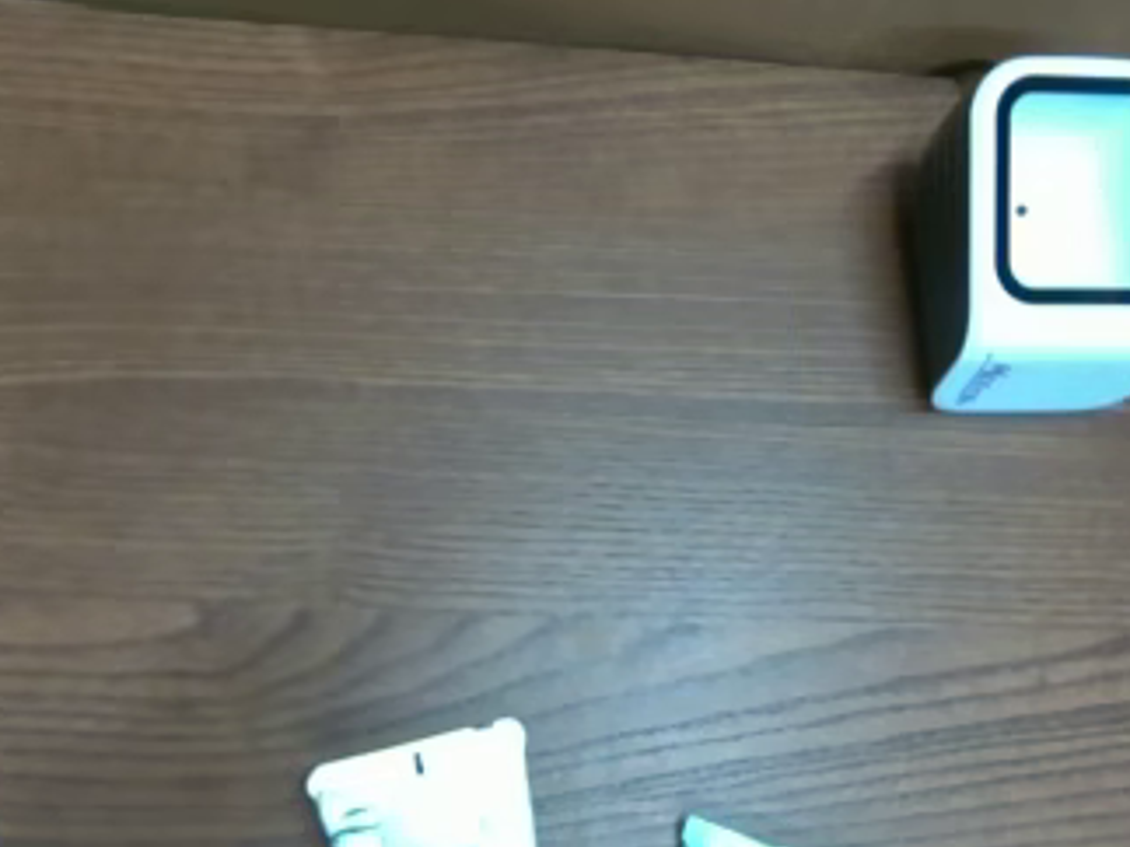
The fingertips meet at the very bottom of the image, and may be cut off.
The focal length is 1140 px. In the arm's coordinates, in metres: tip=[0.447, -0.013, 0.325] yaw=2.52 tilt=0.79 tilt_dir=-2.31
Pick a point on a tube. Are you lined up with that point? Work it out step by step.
Tube: at (428, 799)
Where the gripper would land if it went straight down: (445, 821)
Offset right in the image ≈ -0.006 m
Offset up in the image ≈ 0.007 m
Image right, in the arm's axes = (cos(yaw), sin(yaw)) = (cos(2.52), sin(2.52)) = (-0.813, 0.582)
Image up, in the arm's axes = (-sin(yaw), cos(yaw)) = (-0.582, -0.813)
Move = offset right × image right + offset up × image up = -0.006 × (-0.813, 0.582) + 0.007 × (-0.582, -0.813) = (0.001, -0.009) m
Goal = tip + move = (0.447, -0.013) + (0.001, -0.009) = (0.448, -0.022) m
Distance to move = √(0.001² + (-0.009)²) = 0.009 m
Lined up (within 0.02 m)? 0.009 < 0.02, so yes
